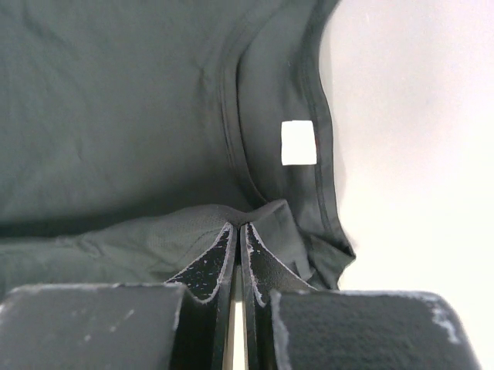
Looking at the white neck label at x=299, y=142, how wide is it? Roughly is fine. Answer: 1 in
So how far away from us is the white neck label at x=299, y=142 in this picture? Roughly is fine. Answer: 9 in
